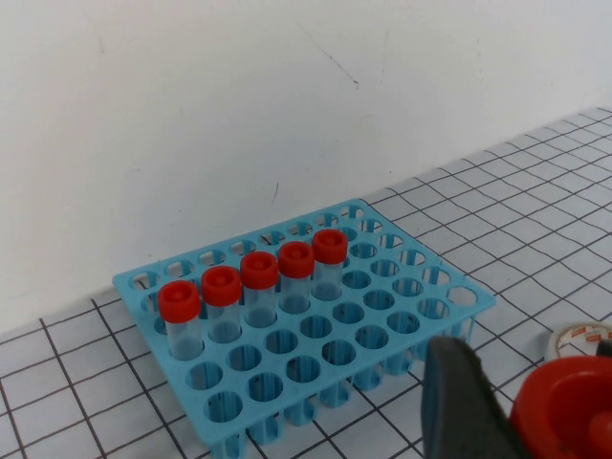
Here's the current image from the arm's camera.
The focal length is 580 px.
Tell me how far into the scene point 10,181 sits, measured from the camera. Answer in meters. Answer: 0.489 meters.
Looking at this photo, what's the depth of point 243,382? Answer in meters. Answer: 0.431 meters.
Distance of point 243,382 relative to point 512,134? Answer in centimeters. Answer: 61.5 centimeters.
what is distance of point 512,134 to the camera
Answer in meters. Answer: 0.867 meters.
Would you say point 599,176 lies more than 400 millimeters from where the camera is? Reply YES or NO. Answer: YES.
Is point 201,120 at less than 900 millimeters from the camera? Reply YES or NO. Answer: YES.
